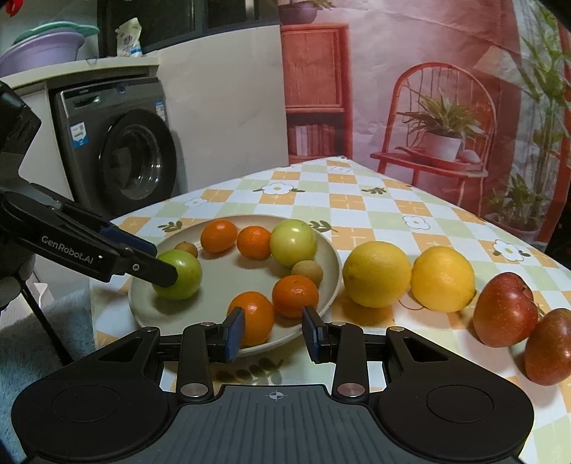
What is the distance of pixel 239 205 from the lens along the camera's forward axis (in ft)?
1.323

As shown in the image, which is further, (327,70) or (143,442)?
(327,70)

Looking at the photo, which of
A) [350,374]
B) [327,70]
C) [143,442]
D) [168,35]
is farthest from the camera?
[168,35]

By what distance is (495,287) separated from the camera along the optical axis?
5.87 inches

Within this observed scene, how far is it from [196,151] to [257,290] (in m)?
1.163

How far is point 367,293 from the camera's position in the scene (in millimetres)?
194

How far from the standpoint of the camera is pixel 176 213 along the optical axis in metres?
0.396

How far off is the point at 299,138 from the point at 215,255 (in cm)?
63.9

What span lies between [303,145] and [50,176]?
86.7 centimetres

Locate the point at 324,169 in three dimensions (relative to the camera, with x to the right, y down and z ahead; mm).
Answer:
(107, -170, 535)

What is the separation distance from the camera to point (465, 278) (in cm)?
17.5

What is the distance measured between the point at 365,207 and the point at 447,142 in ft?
1.962

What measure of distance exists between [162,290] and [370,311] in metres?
0.177

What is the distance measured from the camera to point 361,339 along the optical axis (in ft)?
0.276

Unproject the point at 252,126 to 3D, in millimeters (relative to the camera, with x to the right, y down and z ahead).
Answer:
(-95, -551, 1091)

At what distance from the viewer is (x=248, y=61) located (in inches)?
36.47

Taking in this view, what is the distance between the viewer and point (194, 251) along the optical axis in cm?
27.0

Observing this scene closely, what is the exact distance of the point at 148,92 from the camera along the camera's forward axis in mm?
945

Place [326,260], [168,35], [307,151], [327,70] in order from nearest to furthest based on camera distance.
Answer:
[326,260]
[327,70]
[307,151]
[168,35]

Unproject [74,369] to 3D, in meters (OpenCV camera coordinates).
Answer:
(-0.054, 0.033, 0.052)

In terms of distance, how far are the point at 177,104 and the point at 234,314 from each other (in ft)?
4.209

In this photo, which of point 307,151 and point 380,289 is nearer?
point 380,289

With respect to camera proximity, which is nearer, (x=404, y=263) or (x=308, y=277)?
(x=404, y=263)
